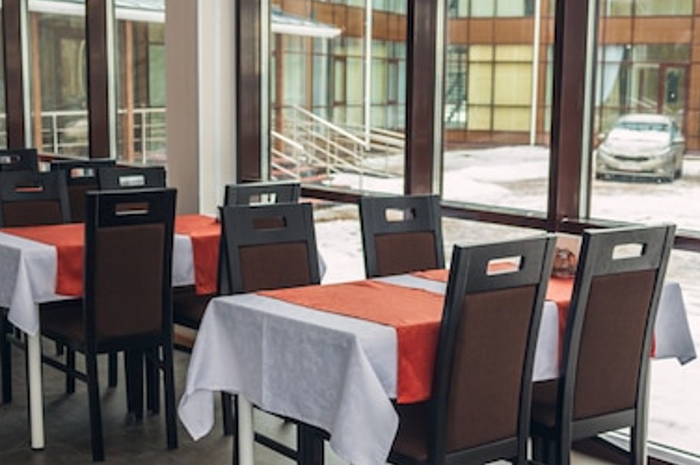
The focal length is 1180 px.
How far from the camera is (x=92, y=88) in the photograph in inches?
301

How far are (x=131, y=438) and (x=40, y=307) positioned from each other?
0.61m

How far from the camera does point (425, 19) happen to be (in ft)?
17.3

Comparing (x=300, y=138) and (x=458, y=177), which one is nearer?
(x=458, y=177)

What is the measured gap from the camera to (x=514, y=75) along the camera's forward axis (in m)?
4.93

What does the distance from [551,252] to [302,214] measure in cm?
114

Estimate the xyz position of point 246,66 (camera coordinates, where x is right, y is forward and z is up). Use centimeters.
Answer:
(-56, 641, 90)

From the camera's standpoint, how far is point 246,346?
3.14 meters

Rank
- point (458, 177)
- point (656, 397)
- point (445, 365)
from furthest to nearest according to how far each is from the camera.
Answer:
point (458, 177) → point (656, 397) → point (445, 365)

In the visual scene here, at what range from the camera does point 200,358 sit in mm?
3202

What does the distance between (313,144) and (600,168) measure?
1.91 metres

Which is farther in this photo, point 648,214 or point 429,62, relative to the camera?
point 429,62

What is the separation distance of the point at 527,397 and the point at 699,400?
1459 mm

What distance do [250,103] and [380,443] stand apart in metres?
3.88

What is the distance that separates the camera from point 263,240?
379 centimetres

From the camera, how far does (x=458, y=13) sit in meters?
5.19

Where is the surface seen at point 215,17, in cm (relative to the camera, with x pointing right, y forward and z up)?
(-72, 632, 115)

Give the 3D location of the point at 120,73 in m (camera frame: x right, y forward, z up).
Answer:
(-1.45, 7.46, 1.01)

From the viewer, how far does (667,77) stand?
4.35 m

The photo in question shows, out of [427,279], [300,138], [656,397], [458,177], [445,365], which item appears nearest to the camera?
[445,365]

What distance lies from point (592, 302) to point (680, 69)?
1.45m

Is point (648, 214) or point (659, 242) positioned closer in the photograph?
point (659, 242)

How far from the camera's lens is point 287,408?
9.86 ft
